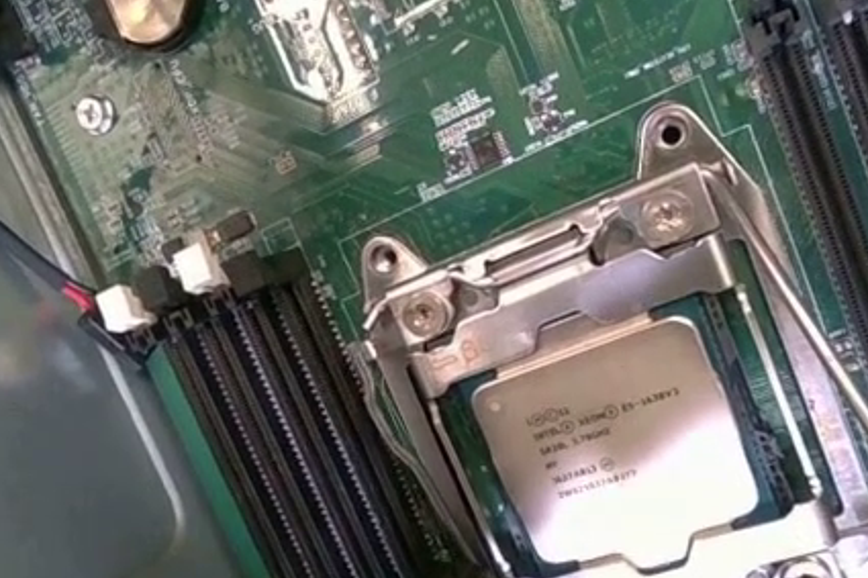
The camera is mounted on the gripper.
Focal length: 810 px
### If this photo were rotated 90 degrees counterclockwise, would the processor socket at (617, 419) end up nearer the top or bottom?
top

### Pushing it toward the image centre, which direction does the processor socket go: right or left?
left

